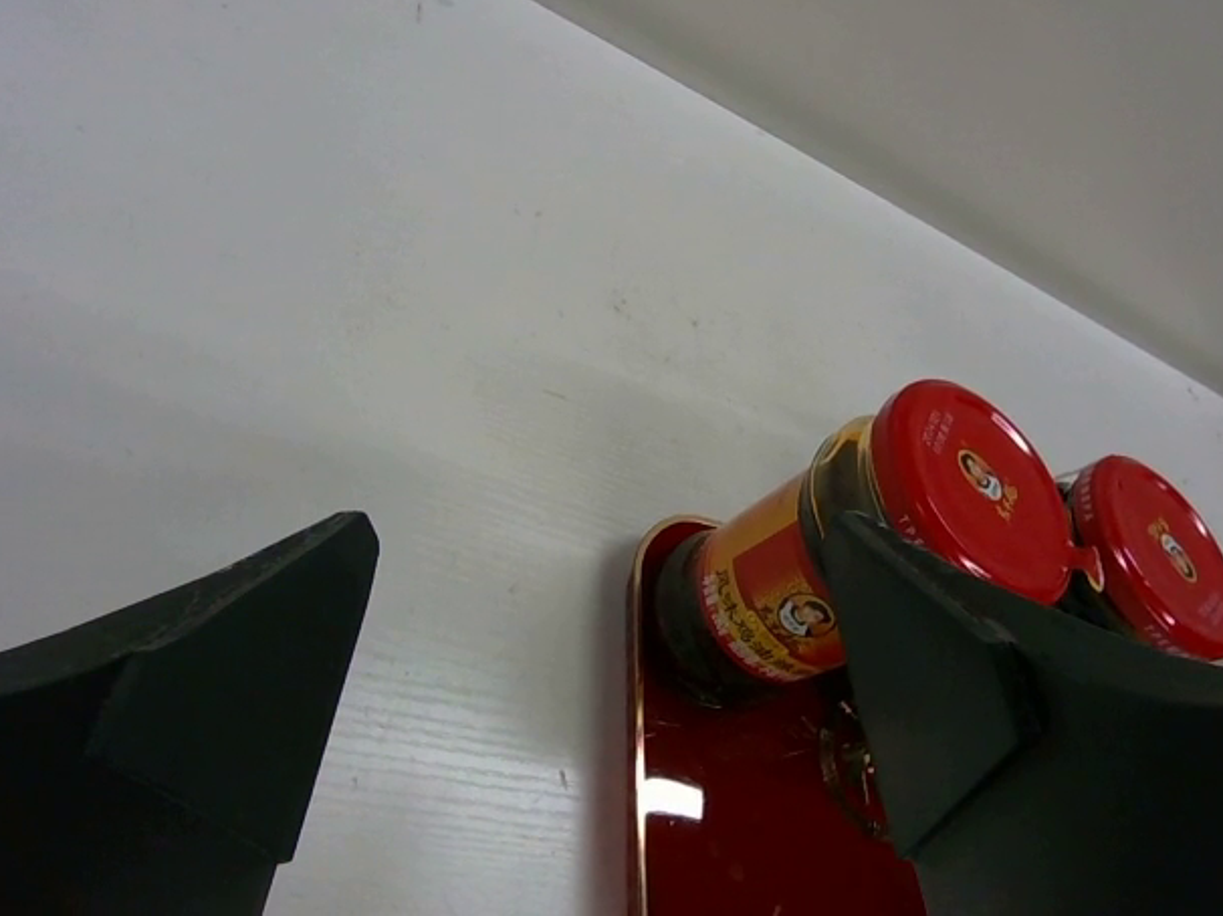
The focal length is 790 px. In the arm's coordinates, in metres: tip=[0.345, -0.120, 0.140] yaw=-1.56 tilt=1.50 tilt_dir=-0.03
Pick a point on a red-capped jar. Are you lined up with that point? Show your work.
Red-capped jar: at (1167, 594)
Spot straight below the gripper: (398, 702)
Gap right in the picture ≈ 0.177 m
Gap up in the picture ≈ 0.020 m
Picture right, in the arm's axes = (cos(yaw), sin(yaw)) = (cos(-1.56), sin(-1.56)) = (0.011, -1.000)
Picture up, in the arm's axes = (-sin(yaw), cos(yaw)) = (1.000, 0.011)
Move = gap right * picture right + gap up * picture up = 0.177 * (0.011, -1.000) + 0.020 * (1.000, 0.011) = (0.022, -0.177) m
Goal = tip + move = (0.345, -0.120) + (0.022, -0.177) = (0.367, -0.297) m
Distance to move = sqrt(0.022^2 + (-0.177)^2) = 0.178 m
Lined up (within 0.02 m)? 0.178 >= 0.02, so no
